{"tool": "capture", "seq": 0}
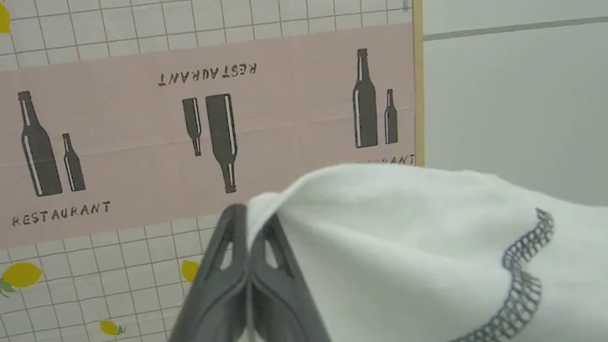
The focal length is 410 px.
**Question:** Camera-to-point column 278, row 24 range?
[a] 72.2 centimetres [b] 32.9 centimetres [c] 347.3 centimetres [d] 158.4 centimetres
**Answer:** a

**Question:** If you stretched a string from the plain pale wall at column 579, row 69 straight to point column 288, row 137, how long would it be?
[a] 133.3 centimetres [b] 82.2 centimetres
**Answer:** b

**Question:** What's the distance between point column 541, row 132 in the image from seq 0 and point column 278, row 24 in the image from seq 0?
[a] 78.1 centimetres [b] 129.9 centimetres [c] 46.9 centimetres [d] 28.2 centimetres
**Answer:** a

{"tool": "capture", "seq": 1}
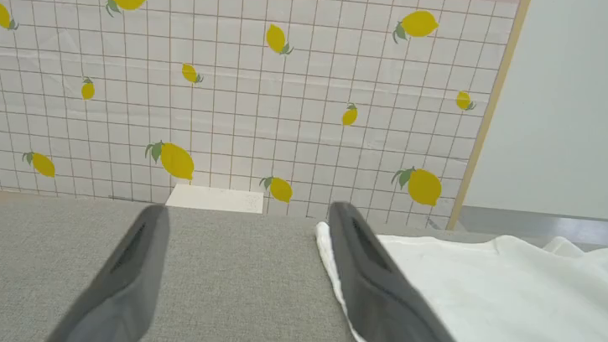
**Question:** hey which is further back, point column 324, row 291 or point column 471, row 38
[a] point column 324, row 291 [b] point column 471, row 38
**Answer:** b

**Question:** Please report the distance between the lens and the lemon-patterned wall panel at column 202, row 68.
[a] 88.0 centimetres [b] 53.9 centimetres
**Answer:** a

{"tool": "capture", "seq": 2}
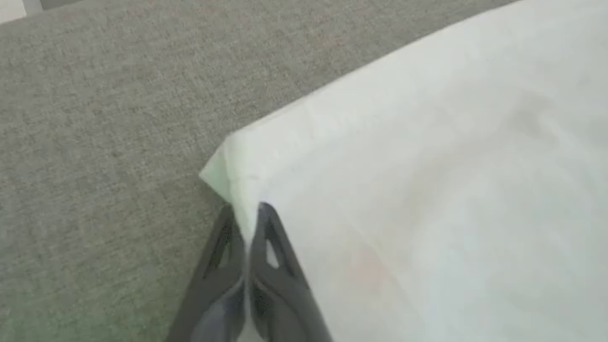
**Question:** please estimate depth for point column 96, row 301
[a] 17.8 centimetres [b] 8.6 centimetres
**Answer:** b

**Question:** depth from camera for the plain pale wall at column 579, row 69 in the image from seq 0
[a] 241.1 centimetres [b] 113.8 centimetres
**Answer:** b

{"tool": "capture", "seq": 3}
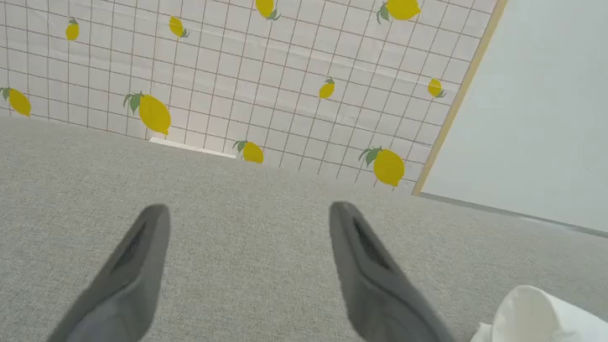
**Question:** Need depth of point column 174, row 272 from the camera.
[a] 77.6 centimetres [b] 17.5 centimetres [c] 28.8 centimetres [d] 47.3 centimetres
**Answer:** c

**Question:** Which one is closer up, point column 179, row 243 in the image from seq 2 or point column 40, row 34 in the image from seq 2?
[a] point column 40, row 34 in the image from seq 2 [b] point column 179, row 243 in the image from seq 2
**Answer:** b

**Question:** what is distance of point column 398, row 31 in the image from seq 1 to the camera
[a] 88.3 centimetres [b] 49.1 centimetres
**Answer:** a

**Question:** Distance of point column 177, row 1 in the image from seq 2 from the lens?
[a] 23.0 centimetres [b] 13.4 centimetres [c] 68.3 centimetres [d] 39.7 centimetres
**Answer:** b

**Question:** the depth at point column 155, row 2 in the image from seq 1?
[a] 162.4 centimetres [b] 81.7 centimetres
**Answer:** b

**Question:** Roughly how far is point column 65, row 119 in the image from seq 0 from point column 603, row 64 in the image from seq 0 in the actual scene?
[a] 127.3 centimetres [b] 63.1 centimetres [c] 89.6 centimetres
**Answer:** a

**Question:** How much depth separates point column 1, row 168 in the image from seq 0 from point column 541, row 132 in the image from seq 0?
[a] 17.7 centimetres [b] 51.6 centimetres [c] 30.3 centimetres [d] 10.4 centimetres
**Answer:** b

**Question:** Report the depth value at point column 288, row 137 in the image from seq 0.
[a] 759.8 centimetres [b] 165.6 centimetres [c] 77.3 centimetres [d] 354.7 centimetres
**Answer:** c

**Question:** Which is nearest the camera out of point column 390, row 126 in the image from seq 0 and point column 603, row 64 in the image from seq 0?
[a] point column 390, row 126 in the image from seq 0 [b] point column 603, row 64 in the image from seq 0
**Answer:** a

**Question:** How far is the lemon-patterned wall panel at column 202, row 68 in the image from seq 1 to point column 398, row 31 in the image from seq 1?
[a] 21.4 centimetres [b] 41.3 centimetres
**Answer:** b

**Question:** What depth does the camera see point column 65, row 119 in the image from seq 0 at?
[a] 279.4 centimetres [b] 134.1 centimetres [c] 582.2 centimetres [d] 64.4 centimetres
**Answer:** d

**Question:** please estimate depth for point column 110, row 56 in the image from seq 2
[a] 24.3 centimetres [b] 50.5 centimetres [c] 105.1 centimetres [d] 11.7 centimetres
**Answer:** d

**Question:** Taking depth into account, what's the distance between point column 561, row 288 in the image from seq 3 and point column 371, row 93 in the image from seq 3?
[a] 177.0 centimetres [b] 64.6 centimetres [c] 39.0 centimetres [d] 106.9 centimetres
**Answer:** b

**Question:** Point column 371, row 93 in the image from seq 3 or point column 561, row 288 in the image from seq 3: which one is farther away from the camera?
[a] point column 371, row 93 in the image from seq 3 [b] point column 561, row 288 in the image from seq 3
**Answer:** a

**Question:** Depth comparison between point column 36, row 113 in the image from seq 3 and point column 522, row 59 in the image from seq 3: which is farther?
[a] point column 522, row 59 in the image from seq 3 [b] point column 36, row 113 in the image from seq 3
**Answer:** a

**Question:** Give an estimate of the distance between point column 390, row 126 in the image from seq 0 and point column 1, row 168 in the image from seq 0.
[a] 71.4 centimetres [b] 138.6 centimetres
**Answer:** a

